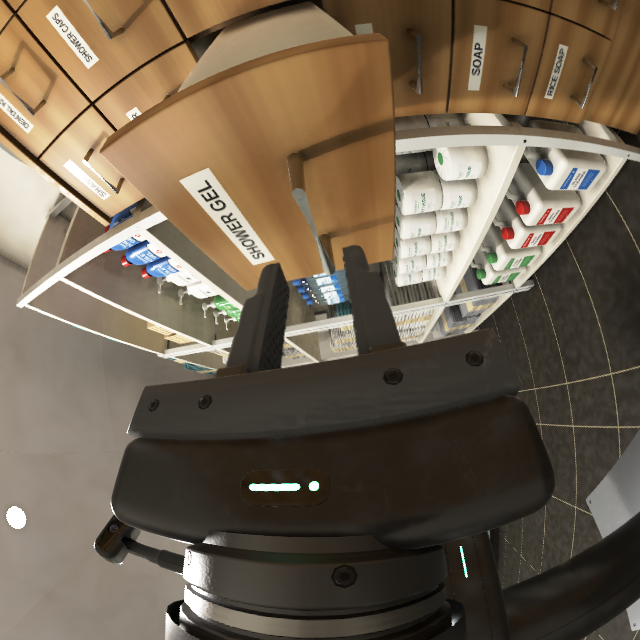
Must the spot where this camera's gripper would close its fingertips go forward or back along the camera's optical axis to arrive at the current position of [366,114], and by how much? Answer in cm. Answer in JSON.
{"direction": "back", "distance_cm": 3.2}

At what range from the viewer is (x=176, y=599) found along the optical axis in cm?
118.0

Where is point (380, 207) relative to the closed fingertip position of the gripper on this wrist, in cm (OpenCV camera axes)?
(5.0, -5.9, 4.7)

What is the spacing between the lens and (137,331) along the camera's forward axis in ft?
3.833

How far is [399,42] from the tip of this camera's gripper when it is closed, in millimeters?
364

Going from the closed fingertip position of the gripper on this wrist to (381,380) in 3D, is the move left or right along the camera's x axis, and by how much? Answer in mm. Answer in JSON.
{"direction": "right", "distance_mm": 17}

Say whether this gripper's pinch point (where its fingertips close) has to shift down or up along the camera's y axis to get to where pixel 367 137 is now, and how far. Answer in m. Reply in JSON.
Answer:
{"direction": "up", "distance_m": 0.078}

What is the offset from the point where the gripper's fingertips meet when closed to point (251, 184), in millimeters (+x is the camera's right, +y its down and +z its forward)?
(-41, -60, 9)

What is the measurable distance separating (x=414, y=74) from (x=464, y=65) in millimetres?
84

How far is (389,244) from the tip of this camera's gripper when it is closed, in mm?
128

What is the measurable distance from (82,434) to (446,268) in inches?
84.10

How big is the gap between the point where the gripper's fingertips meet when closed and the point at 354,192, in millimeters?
74

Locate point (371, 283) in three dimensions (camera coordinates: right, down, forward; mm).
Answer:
(21, -15, 112)

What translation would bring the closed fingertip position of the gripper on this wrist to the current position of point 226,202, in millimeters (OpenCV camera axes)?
(-61, -53, 20)

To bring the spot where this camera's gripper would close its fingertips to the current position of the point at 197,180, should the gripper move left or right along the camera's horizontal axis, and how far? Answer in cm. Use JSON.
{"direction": "left", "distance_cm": 7.4}

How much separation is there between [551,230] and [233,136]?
0.963m

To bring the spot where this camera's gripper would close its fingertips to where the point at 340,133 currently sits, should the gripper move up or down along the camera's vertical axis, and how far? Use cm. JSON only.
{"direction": "up", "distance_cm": 7.7}

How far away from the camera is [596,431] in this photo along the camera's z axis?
62.5 centimetres

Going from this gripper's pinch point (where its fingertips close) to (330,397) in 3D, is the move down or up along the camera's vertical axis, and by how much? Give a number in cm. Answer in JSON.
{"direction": "down", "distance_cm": 4.6}

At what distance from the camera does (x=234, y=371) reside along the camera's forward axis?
0.293ft
